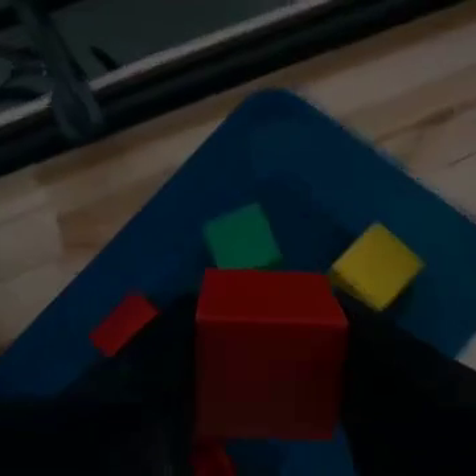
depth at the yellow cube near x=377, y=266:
17.4 centimeters.
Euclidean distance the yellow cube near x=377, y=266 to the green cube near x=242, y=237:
6.1 centimeters.
